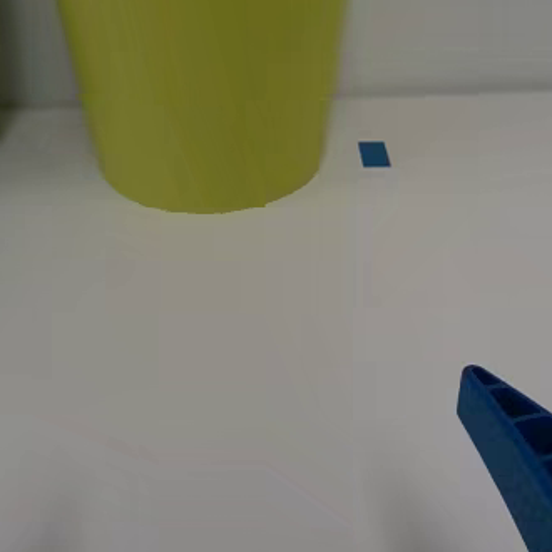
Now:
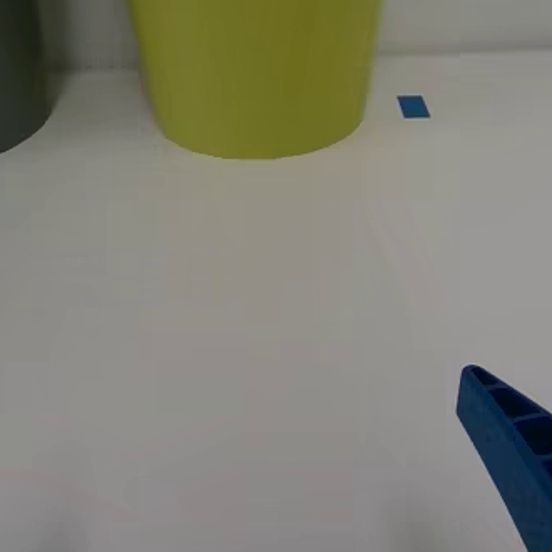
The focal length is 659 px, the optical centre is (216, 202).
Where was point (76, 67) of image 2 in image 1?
[21, 105]
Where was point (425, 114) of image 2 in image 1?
[386, 163]
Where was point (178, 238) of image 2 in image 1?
[118, 304]
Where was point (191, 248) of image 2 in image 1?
[132, 316]
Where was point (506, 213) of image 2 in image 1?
[471, 273]
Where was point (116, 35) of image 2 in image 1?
[63, 72]
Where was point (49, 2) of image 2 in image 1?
out of view
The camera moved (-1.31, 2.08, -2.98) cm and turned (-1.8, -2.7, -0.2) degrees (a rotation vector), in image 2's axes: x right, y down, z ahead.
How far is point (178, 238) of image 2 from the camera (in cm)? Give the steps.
Same point in image 1: (118, 304)
Lens distortion: small
Without the rotation = (118, 304) rotated by (1.8, 2.7, 0.2) degrees = (150, 282)
Shift in y = 282 − 238 = 44 px
Pixels from centre = 282 − 202 = 80 px
Depth = (focal length × move down − pixels from centre × move ahead) / shift = (659 × 2.08 − 80 × (-2.98)) / 44 = (1370.72 − (-238.4)) / 44 = 1609.12 / 44 = 36.6 cm
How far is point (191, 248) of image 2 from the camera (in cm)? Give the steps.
Same point in image 1: (132, 316)
Lens distortion: small
Without the rotation = (132, 316) rotated by (1.8, 2.7, 0.2) degrees = (163, 294)
Shift in y = 294 − 248 = 46 px
Pixels from centre = 294 − 202 = 92 px
Depth = (focal length × move down − pixels from centre × move ahead) / shift = (659 × 2.08 − 92 × (-2.98)) / 46 = (1370.72 − (-274.16)) / 46 = 1644.88 / 46 = 35.8 cm
